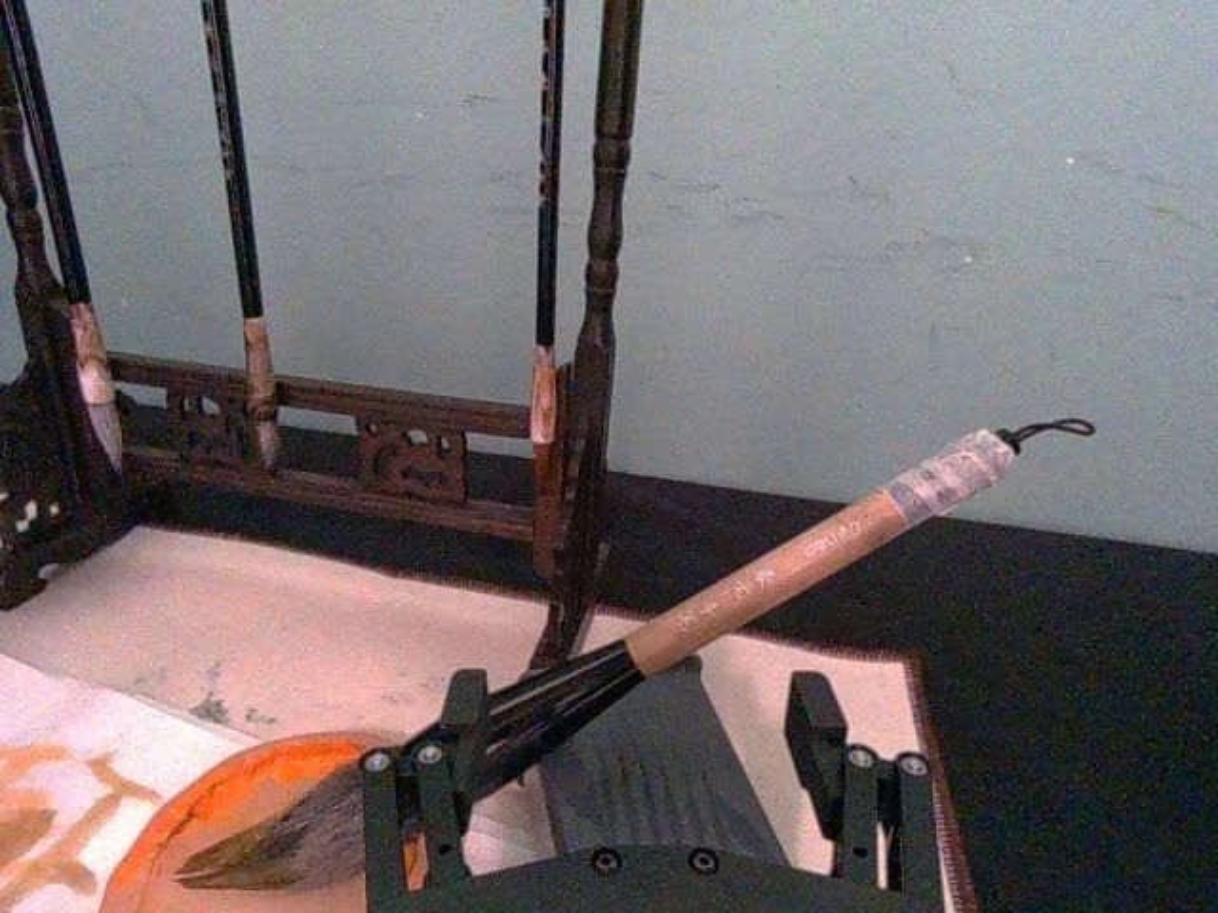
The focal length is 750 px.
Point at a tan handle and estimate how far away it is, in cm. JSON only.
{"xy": [857, 531], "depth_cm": 19.8}
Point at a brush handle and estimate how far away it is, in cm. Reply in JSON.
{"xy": [975, 461], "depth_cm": 19.5}
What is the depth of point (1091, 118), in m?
0.367
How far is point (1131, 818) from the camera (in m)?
0.264
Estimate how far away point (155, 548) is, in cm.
38.4
